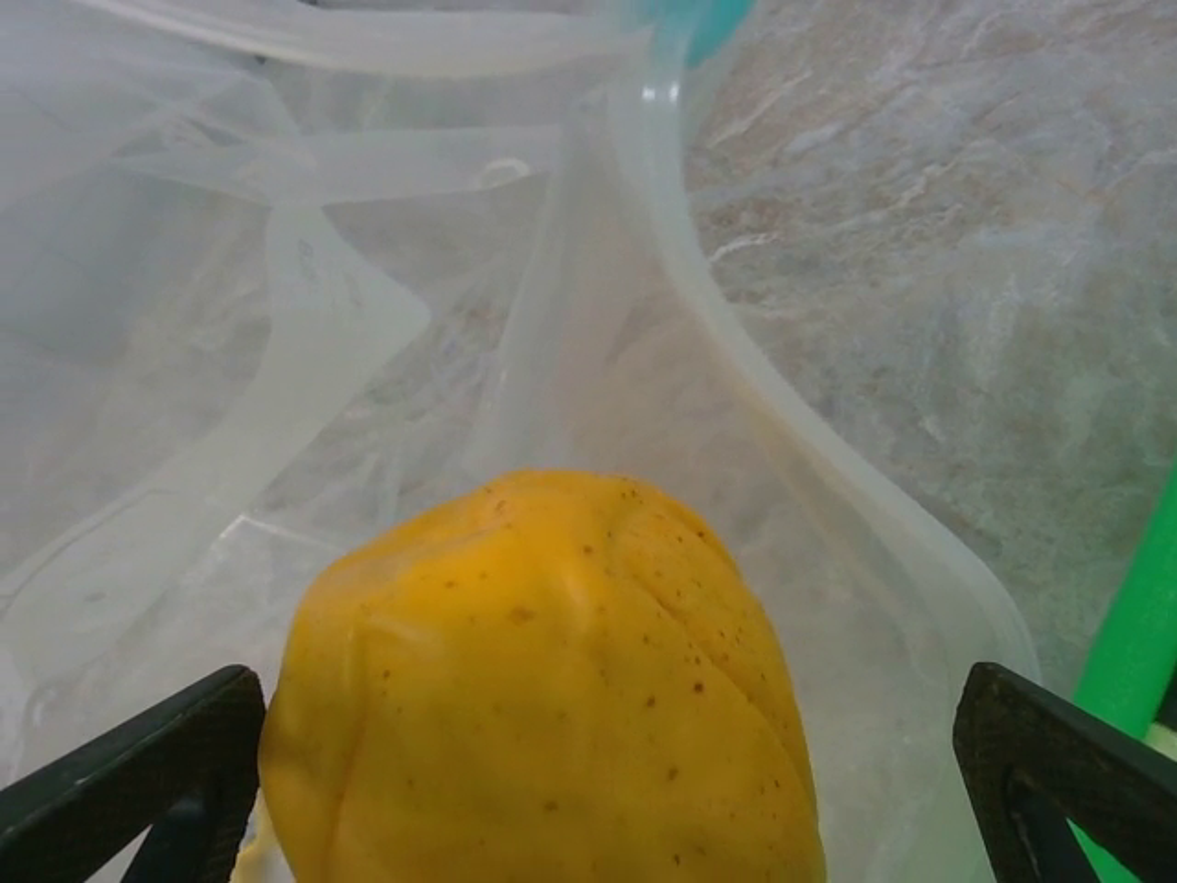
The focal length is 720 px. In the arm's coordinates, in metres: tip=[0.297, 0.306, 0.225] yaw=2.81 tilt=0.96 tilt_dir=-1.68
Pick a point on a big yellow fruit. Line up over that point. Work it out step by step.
Big yellow fruit: at (537, 690)
Going straight down, the gripper lands at: (610, 705)
Error right in the image ≈ -0.002 m
Error up in the image ≈ -0.001 m
Image right, in the arm's axes = (cos(yaw), sin(yaw)) = (cos(2.81), sin(2.81)) = (-0.946, 0.326)
Image up, in the arm's axes = (-sin(yaw), cos(yaw)) = (-0.326, -0.946)
Move = error right × image right + error up × image up = -0.002 × (-0.946, 0.326) + (-0.001) × (-0.326, -0.946) = (0.002, 0.000) m
Target = tip + move = (0.297, 0.306) + (0.002, 0.000) = (0.299, 0.306) m
Distance to move = √(0.002² + 0.000²) = 0.002 m
Lined up before moving (within 0.02 m)? 0.002 < 0.02, so yes
